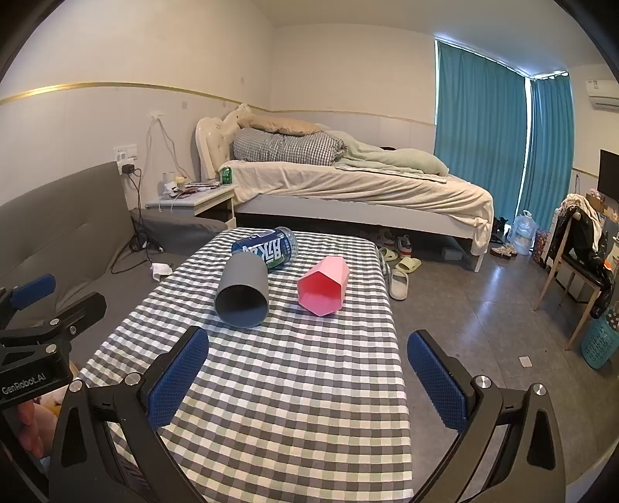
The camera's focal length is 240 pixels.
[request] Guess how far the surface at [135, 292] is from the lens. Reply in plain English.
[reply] The z-distance from the camera to the surface at [135, 292] is 0.66 m.
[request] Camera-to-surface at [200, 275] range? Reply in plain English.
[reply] The surface at [200, 275] lies at roughly 0.41 m from the camera.
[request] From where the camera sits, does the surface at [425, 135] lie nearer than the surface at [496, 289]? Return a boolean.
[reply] False
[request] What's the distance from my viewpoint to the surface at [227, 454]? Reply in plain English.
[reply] The depth at the surface at [227, 454] is 0.15 m.
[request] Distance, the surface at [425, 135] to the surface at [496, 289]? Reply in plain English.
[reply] The estimated distance from the surface at [496, 289] to the surface at [425, 135] is 2.13 m.
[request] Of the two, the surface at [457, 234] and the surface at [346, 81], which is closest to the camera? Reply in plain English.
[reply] Looking at the surface at [457, 234] and the surface at [346, 81], what sits nearer the lens is the surface at [457, 234].
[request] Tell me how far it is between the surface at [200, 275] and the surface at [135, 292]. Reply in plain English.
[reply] The distance separating the surface at [200, 275] and the surface at [135, 292] is roughly 0.47 m.
